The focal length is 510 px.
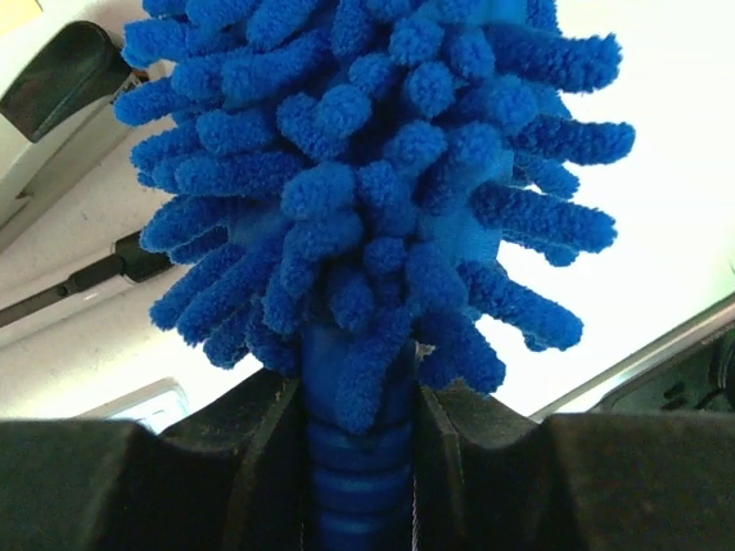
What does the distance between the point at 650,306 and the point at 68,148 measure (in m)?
0.366

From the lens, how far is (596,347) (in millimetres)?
325

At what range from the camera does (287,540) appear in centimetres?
8.3

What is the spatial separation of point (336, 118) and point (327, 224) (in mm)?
17

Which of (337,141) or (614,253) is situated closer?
(337,141)

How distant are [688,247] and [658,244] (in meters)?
0.021

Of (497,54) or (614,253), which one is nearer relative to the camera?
(497,54)

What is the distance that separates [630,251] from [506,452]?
324 mm

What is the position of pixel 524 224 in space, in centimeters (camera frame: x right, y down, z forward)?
(2.7, -0.9, 8.7)

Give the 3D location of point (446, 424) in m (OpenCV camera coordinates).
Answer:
(0.012, 0.023, 0.077)

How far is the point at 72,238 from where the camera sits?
291mm

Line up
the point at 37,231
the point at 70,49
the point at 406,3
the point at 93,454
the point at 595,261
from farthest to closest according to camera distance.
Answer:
the point at 595,261 > the point at 37,231 > the point at 70,49 > the point at 406,3 > the point at 93,454

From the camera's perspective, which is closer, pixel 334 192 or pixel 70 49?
pixel 334 192

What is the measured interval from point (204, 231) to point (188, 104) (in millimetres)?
26

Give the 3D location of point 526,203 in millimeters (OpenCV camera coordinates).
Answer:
(27, -12, 86)

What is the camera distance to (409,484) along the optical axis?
10.1 centimetres

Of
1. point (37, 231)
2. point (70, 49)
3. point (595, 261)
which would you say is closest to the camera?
point (70, 49)

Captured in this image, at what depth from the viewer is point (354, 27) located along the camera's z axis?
0.085 metres

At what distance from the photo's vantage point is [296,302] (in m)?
0.090

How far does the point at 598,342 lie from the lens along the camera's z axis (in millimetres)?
325

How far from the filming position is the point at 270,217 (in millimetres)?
95

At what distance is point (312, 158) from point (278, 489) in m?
0.054

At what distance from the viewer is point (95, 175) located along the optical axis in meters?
0.292
